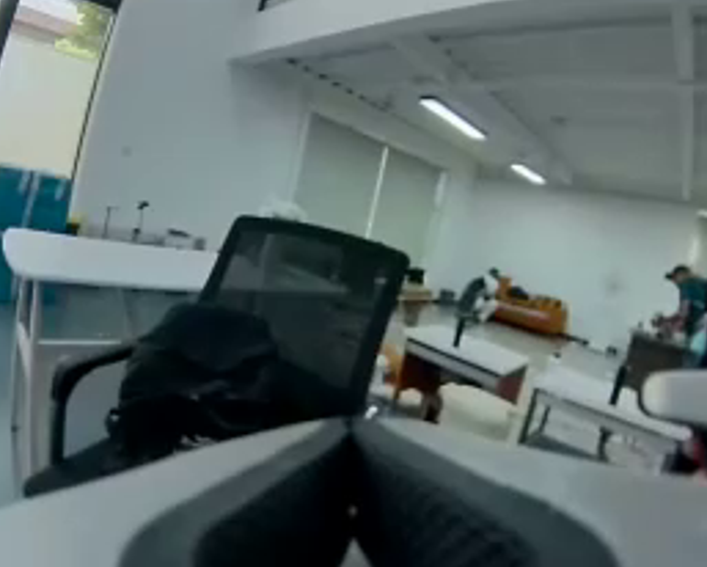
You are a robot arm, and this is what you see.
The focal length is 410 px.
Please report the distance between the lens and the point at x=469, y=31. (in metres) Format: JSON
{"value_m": 2.66}
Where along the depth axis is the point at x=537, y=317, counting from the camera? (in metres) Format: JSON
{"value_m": 6.35}
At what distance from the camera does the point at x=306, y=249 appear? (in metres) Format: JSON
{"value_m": 1.00}
